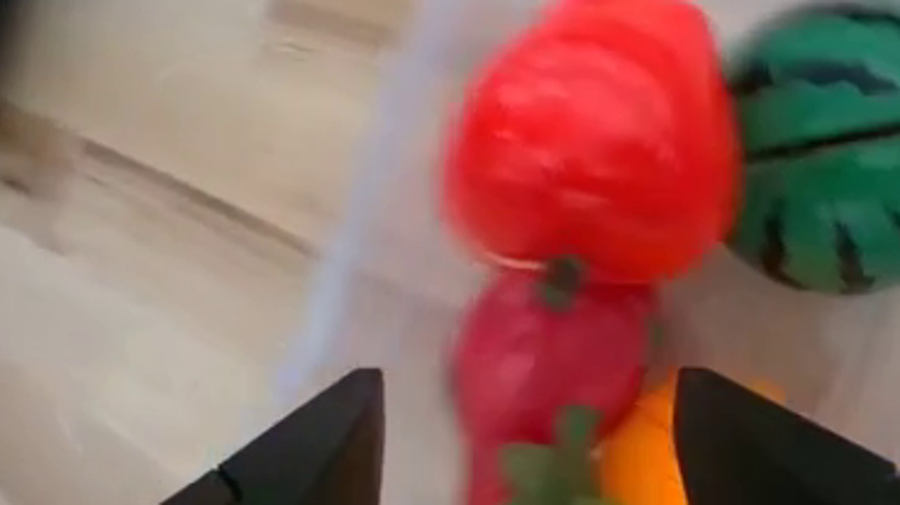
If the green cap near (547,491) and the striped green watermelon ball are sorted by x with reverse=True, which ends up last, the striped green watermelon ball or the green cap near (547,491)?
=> the green cap
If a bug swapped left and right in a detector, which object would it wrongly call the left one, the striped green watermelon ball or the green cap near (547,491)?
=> the striped green watermelon ball
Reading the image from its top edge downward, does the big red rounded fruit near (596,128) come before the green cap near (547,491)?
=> yes
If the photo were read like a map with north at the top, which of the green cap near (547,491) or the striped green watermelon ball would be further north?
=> the striped green watermelon ball
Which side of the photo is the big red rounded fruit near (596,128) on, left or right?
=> right
